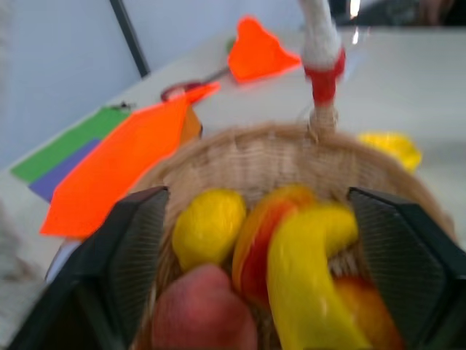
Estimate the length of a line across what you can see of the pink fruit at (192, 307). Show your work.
Real span ≈ 5.9 cm
Edge pixels: (156, 307), (248, 307)
Apparent span = 248 − 156 = 92 px
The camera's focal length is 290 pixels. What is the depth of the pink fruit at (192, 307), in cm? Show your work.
Depth = focal length × real span / apparent span = 290 × 5.9 / 92 = 18.6 cm
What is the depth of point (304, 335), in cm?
11.9
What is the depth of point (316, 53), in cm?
16.7
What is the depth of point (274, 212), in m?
0.215
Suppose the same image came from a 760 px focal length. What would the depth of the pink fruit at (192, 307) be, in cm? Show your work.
Depth = focal length × real span / apparent span = 760 × 5.9 / 92 = 48.7 cm
